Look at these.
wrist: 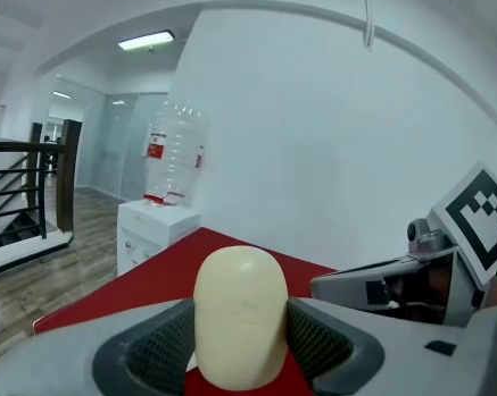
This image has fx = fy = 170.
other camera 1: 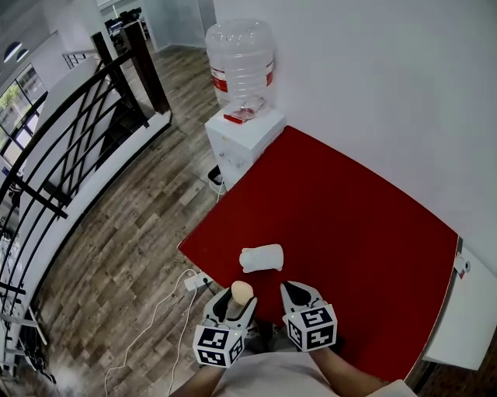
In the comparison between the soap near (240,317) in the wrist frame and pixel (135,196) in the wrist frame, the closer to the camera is the soap near (240,317) in the wrist frame.
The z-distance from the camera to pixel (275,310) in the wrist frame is eight centimetres.
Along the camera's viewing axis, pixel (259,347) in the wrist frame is seven centimetres out.
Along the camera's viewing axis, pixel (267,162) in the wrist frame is eighty-two centimetres out.
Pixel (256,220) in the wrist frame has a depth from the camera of eighty-five centimetres.
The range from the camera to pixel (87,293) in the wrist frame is eighty-eight centimetres.
